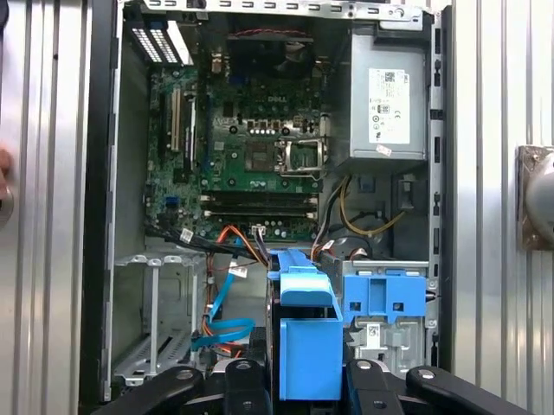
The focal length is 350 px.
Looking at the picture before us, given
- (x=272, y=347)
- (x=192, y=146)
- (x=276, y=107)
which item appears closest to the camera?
(x=272, y=347)

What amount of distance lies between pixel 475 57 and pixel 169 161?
1.607 ft

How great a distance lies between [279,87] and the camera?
49.2 cm

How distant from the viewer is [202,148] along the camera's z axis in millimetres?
450

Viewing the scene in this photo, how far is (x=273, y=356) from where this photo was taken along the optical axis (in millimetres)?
113

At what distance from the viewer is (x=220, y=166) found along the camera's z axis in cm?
48.7

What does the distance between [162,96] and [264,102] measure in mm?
143

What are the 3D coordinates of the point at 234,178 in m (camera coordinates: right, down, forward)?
(-0.058, -0.047, 0.486)

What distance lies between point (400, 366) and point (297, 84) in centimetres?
38.3

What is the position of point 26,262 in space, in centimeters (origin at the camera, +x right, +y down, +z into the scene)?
(-36.0, 7.4, 49.2)

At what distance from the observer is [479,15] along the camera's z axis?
526 mm

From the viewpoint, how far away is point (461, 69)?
0.522m

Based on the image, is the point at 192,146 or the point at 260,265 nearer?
the point at 192,146

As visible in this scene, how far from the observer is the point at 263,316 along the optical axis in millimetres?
500

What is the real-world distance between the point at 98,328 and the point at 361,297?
0.830ft

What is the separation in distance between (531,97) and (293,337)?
60.9cm

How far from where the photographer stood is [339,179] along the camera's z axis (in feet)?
1.637

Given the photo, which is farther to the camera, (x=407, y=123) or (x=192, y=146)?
(x=192, y=146)

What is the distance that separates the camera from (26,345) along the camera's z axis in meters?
0.488

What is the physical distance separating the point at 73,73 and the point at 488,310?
71.6 centimetres

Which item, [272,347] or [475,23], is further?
[475,23]

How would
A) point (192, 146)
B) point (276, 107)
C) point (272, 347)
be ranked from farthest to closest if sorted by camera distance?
1. point (276, 107)
2. point (192, 146)
3. point (272, 347)

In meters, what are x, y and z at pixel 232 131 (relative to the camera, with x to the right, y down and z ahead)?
(-0.060, -0.113, 0.488)
